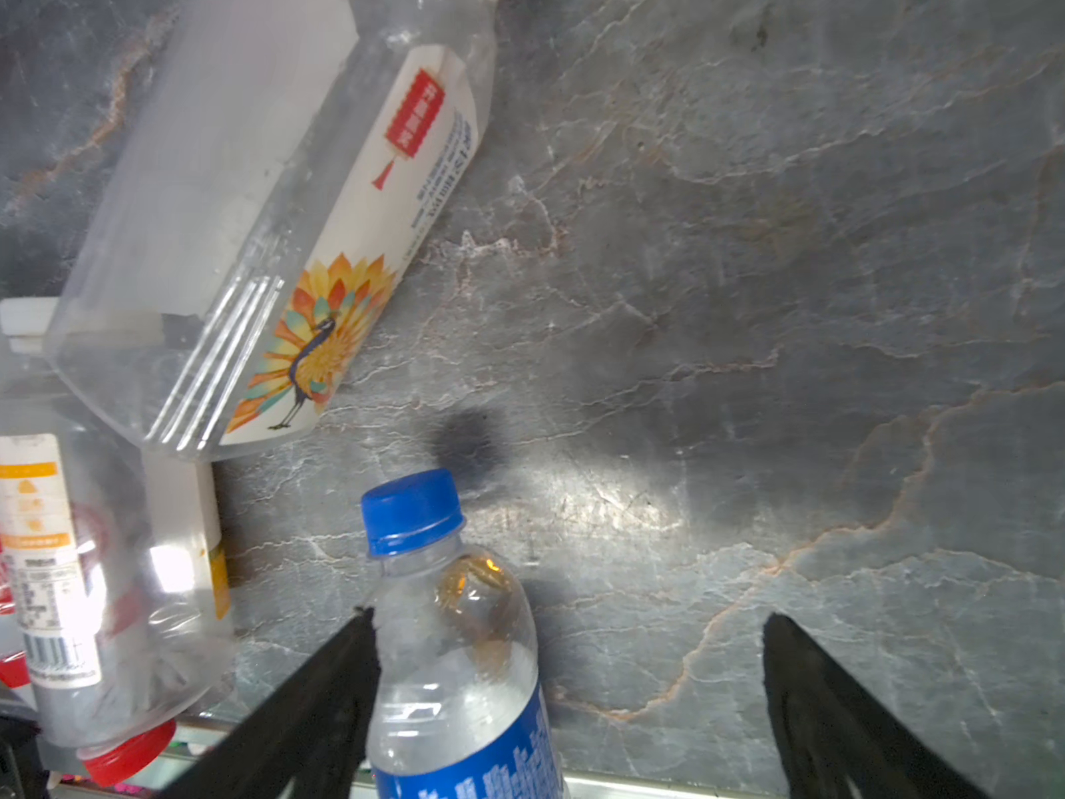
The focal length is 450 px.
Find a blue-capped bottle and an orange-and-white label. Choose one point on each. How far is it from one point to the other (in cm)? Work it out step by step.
Blue-capped bottle: pixel (458, 739), depth ~ 12.8 cm
Orange-and-white label: pixel (423, 140), depth ~ 11.6 cm
Gap in the image plane ~ 15.5 cm
Depth gap = 12.8 - 11.6 = 1.2 cm
Straight-line distance = sqrt(gap in the image plane**2 + depth gap**2) = sqrt(15.5**2 + 1.2**2) = 15.5 cm
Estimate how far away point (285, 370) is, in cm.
12.6
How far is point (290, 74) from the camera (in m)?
0.098
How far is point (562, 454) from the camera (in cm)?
16.4
